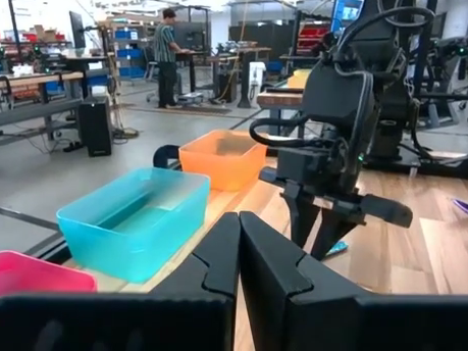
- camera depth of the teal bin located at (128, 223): 484 millimeters
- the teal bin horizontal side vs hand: left
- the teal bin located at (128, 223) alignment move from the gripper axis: left by 131 millimeters and down by 183 millimeters
